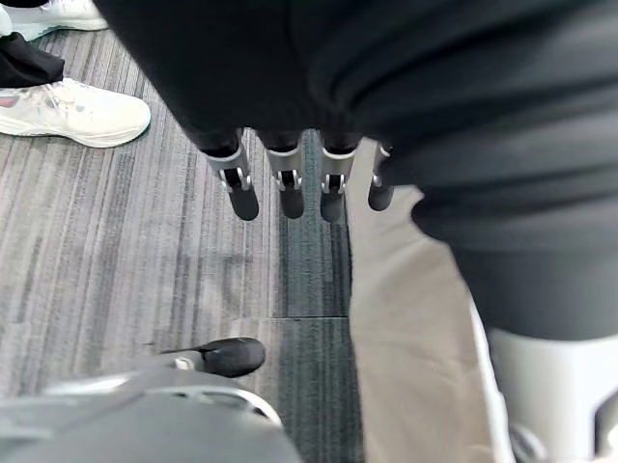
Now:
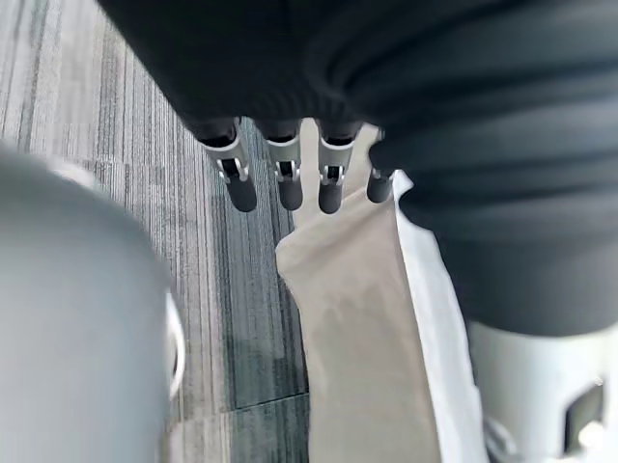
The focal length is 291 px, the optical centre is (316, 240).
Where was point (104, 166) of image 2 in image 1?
hidden
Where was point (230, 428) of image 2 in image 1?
[281, 333]
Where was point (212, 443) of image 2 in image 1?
[265, 341]
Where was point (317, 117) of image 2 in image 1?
on the gripper
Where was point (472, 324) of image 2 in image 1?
on the gripper
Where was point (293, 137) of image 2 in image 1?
on the gripper
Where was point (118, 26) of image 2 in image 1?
on the gripper
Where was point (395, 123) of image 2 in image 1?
on the gripper
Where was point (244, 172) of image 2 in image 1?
on the gripper
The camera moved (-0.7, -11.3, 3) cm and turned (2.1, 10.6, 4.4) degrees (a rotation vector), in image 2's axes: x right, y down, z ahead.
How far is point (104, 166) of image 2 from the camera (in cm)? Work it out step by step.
Match in image 1: hidden, so can't triangulate
Estimated depth ≈ 51.5 cm
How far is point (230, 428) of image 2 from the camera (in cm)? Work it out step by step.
Match in image 1: (281, 333)
Lens distortion: small
Corrected for the turn = (281, 333) rotated by (-2.1, -10.6, -4.4) degrees = (232, 353)
Shift in y = 353 − 428 = -75 px
Pixels from centre = 353 − 240 = 113 px
Depth = (focal length × move down − pixels from centre × move ahead) / shift = (291 × (-11.3) − 113 × 3) / (-75) = (-3288.3 − 339) / (-75) = -3627.3 / (-75) = 48.4 cm
